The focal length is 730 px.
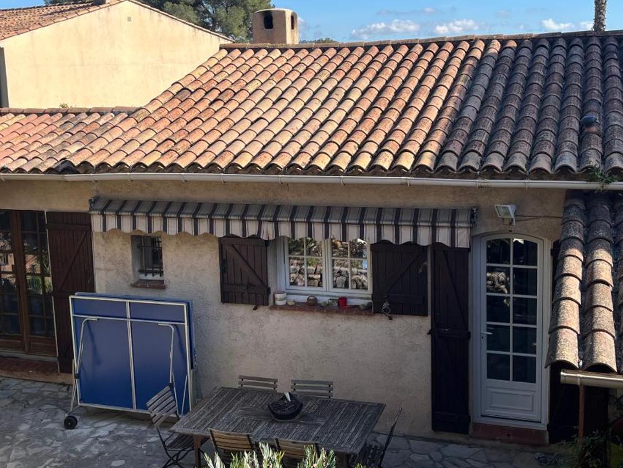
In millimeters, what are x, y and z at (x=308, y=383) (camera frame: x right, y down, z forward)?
(-45, 2286, 11418)

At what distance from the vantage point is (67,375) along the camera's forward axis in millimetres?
14247

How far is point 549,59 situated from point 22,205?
10.2m

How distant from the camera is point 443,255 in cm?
1105

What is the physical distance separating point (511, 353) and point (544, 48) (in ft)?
19.6

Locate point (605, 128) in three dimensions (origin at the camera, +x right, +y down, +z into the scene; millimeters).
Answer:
(4240, -1517, 10429)

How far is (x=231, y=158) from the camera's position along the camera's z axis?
37.0 feet

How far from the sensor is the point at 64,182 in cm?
1338

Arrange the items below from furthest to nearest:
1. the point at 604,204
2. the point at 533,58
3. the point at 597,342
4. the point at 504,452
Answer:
the point at 533,58 → the point at 504,452 → the point at 604,204 → the point at 597,342

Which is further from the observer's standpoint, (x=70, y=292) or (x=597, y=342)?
(x=70, y=292)

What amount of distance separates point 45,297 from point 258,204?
18.5ft

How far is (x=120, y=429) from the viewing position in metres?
12.3

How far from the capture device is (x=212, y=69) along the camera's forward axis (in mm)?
15237

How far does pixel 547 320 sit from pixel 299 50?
312 inches

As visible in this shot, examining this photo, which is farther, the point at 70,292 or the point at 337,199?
the point at 70,292

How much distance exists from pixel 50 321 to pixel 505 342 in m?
8.87

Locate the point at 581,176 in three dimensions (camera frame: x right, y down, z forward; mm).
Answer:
(3536, -761, 9513)

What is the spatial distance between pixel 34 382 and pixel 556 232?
1015 centimetres

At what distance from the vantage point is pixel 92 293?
1341 centimetres

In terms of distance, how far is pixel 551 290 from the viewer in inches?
424

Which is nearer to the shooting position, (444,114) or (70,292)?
(444,114)

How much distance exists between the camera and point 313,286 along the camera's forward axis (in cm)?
1221

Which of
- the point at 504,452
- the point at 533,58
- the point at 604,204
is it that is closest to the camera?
the point at 604,204
